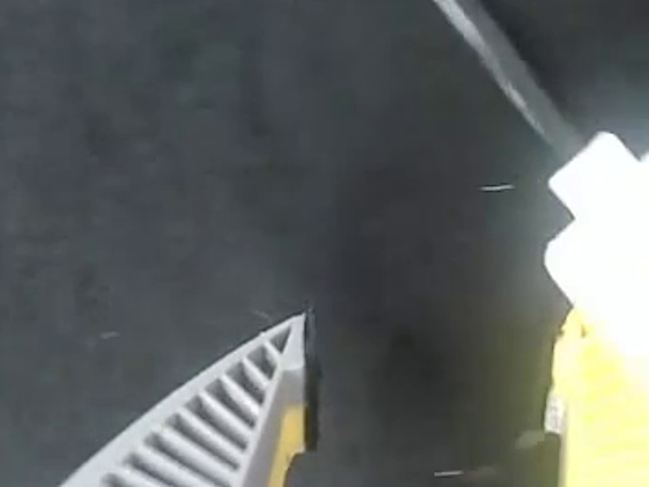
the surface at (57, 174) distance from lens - 5.7in
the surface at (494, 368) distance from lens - 5.2in
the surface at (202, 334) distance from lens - 5.6in
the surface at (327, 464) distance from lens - 5.5in
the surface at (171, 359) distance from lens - 5.6in
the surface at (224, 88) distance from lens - 5.4in
